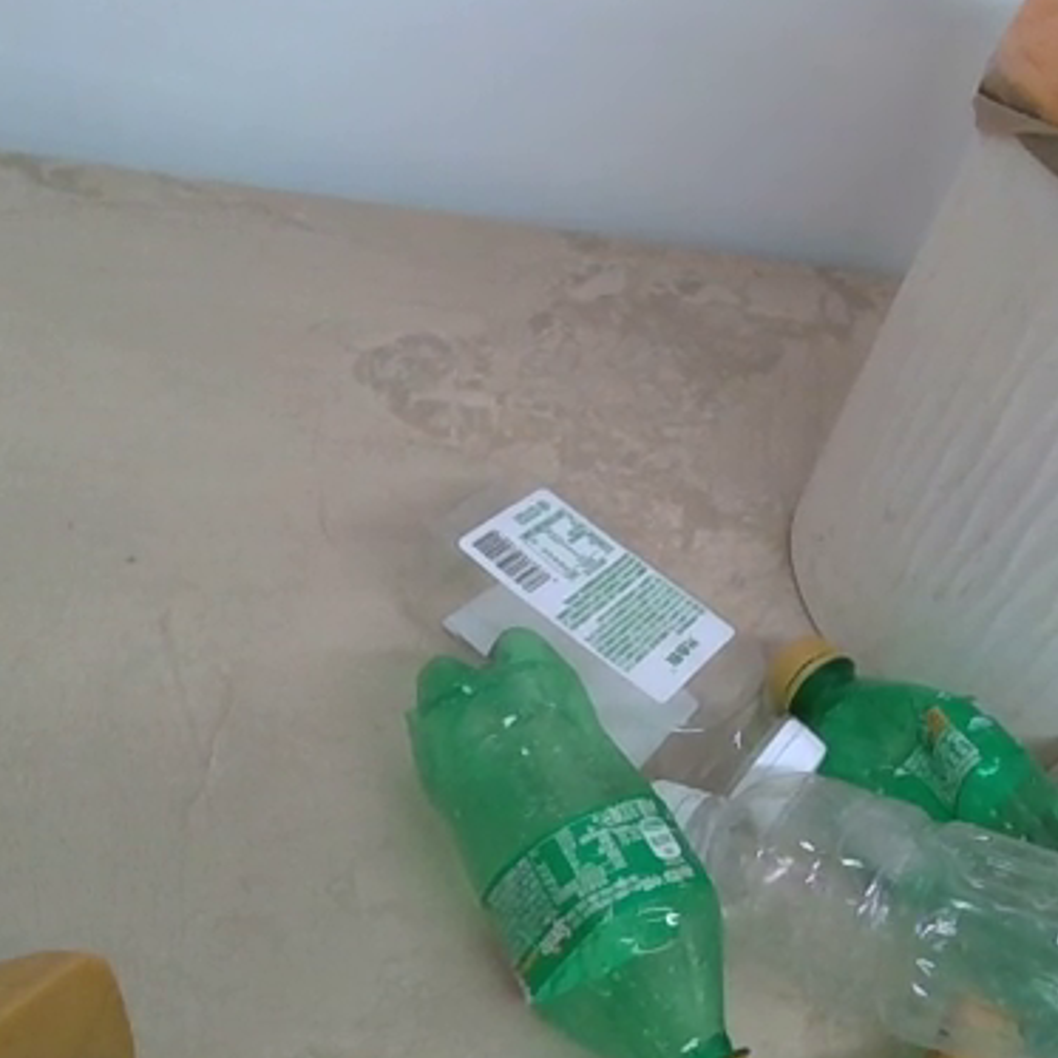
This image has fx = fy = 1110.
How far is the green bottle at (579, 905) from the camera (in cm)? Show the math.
True span: about 5.8 cm
Endpoints: (505, 943), (690, 850)
Span in the image = sqrt((690 - 505)^2 + (943 - 850)^2) = 207 px
Depth = focal length * true span / span in the image = 1110 * 5.8 / 207 = 31.1 cm
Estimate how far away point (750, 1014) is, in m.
0.350
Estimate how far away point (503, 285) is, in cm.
58.2
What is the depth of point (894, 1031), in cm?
30.9
